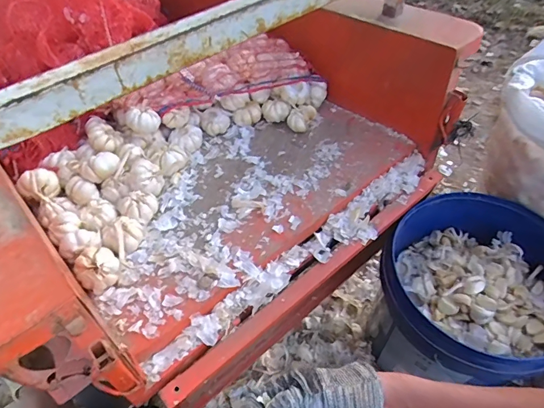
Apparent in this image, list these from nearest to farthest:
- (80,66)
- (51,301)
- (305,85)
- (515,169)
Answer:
(80,66), (51,301), (515,169), (305,85)

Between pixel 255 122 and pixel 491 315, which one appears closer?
pixel 491 315

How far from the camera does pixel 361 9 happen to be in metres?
0.730

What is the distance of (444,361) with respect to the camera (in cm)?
60.6

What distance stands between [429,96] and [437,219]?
9.29 inches

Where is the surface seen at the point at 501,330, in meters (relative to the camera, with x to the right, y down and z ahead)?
(0.364, 0.201, 0.640)

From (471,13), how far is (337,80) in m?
1.982

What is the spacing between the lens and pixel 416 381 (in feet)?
1.176

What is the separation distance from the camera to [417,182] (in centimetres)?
71.7

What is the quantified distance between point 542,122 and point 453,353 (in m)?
0.363

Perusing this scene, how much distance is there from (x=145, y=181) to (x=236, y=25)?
16.48 inches

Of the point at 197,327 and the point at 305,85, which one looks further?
the point at 305,85

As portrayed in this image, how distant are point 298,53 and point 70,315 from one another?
0.668 metres

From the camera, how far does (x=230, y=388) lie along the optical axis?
85.8 centimetres

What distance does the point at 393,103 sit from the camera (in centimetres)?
78.5

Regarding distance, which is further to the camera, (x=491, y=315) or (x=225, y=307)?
(x=491, y=315)

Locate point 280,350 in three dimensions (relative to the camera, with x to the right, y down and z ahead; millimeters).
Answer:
(19, 337, 915)

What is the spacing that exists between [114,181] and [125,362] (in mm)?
352

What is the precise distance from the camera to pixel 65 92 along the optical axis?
24.9 centimetres

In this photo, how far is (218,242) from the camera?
612 millimetres

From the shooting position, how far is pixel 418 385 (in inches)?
14.05

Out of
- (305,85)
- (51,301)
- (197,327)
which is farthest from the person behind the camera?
(305,85)

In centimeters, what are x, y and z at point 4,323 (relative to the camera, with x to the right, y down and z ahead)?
(-22.3, 9.9, 32.9)
